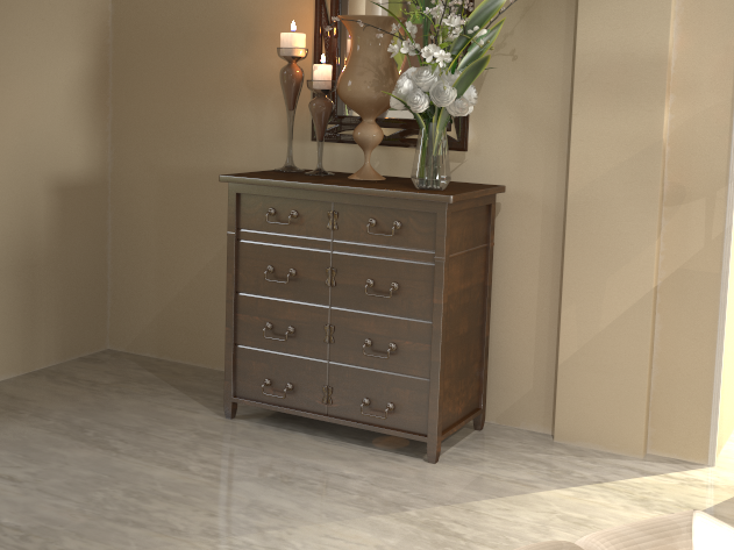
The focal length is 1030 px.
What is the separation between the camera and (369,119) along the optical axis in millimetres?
3312

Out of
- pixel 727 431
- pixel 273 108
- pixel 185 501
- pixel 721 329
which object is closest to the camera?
pixel 185 501

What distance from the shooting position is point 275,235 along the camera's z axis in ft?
10.8

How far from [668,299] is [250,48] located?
174cm

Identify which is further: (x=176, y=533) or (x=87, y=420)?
(x=87, y=420)

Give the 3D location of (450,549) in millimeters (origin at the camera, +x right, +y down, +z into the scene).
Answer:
(205, 665, 2557)

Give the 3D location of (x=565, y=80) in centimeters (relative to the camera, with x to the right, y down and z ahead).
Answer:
(63, -61, 320)

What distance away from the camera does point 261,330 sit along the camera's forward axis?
336cm

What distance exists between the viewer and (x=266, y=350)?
3.36 m

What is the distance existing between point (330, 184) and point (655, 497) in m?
1.30

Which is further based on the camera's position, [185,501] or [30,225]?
[30,225]

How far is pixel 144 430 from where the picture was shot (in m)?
3.33

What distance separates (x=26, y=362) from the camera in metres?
3.90

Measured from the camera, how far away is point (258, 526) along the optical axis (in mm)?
2661

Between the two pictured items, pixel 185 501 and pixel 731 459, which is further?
pixel 731 459

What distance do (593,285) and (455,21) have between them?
922 millimetres

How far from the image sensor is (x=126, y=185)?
4.13 metres

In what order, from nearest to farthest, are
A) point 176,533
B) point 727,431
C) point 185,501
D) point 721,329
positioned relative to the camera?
point 176,533 < point 185,501 < point 721,329 < point 727,431

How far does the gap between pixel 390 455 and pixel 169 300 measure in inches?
52.5

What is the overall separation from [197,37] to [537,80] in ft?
4.48

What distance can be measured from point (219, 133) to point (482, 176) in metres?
1.08

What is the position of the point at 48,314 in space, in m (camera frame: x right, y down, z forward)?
(-1.21, 0.15, 3.97)

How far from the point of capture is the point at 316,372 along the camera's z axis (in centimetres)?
328
